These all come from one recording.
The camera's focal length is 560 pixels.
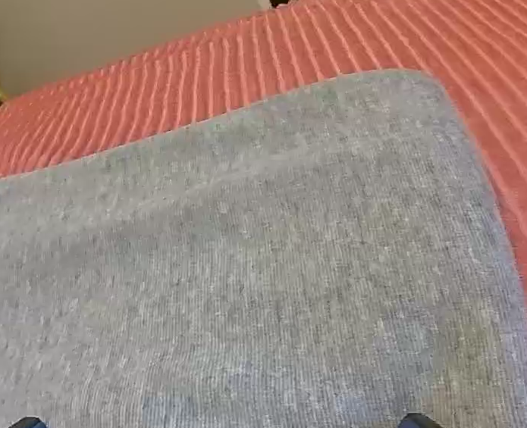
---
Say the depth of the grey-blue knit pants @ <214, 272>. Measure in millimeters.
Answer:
From the lens, the grey-blue knit pants @ <214, 272> are about 221 millimetres away.
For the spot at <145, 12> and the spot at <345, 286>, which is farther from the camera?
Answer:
Comparing how far the spot at <145, 12> and the spot at <345, 286> are from the camera, the farther is the spot at <145, 12>.
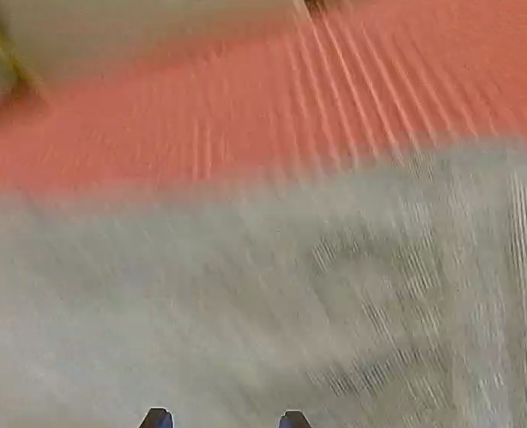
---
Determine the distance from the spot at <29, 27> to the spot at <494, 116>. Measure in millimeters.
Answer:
The 3D distance between the spot at <29, 27> and the spot at <494, 116> comes to 1985 millimetres.
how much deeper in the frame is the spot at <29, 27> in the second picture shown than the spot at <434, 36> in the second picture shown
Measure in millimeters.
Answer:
The spot at <29, 27> in the second picture shown is more remote from the camera than the spot at <434, 36> in the second picture shown by 1489 millimetres.
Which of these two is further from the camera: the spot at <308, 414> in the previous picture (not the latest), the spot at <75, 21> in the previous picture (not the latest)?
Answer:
Of the spot at <308, 414> in the previous picture (not the latest) and the spot at <75, 21> in the previous picture (not the latest), the one farther from the camera is the spot at <75, 21> in the previous picture (not the latest).
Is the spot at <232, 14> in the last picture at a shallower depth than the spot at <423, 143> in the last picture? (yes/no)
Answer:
No.
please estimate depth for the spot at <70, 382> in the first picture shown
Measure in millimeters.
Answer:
Judging by eye, the spot at <70, 382> in the first picture shown is 200 millimetres from the camera.
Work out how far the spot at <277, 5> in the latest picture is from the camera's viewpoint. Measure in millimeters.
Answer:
The range from the camera to the spot at <277, 5> in the latest picture is 1857 millimetres.
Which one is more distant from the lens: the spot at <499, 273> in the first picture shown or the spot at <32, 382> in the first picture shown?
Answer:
Seen from the camera, of the spot at <499, 273> in the first picture shown and the spot at <32, 382> in the first picture shown the further one is the spot at <32, 382> in the first picture shown.
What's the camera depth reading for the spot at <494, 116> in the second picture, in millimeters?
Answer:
The estimated depth of the spot at <494, 116> in the second picture from the camera is 314 millimetres.
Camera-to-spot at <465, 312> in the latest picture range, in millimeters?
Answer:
The range from the camera to the spot at <465, 312> in the latest picture is 208 millimetres.
